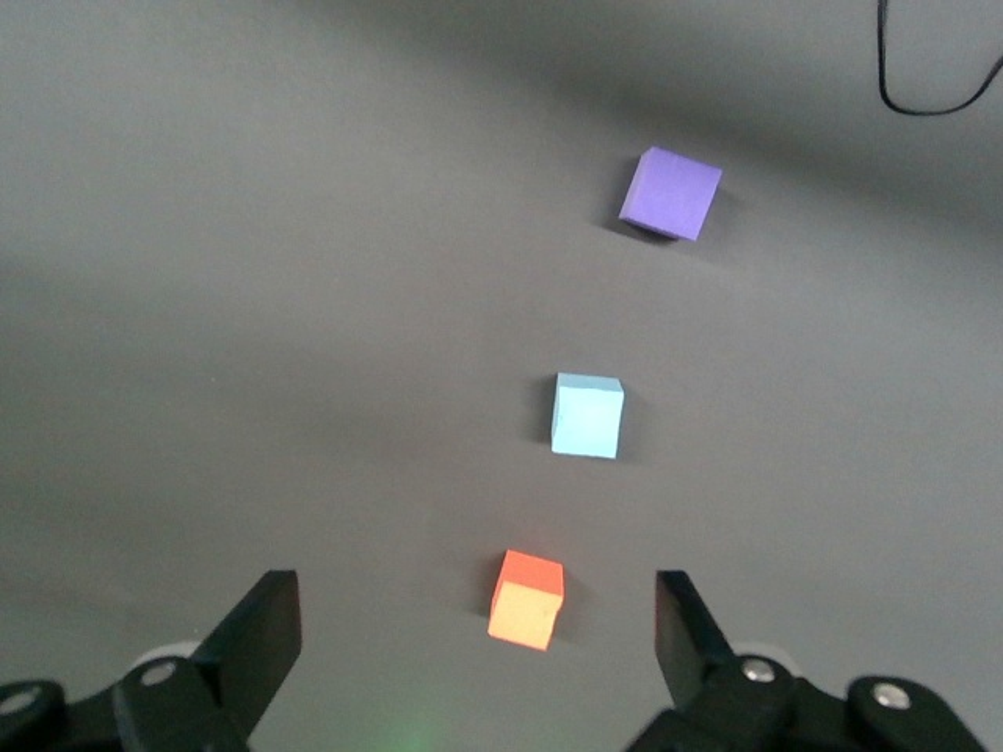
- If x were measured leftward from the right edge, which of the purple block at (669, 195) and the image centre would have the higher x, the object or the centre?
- The centre.
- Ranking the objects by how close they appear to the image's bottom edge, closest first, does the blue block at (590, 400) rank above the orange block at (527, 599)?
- No.
